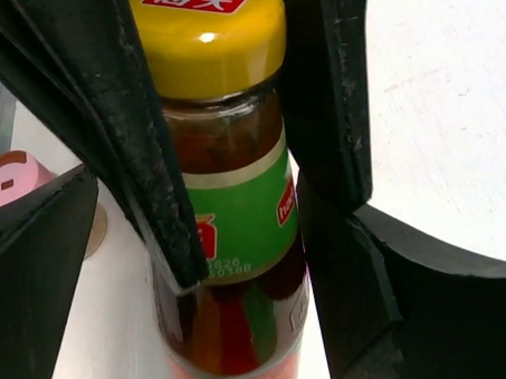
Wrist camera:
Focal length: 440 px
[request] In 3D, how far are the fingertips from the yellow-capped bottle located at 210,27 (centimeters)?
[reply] That's about 8.3 centimeters.
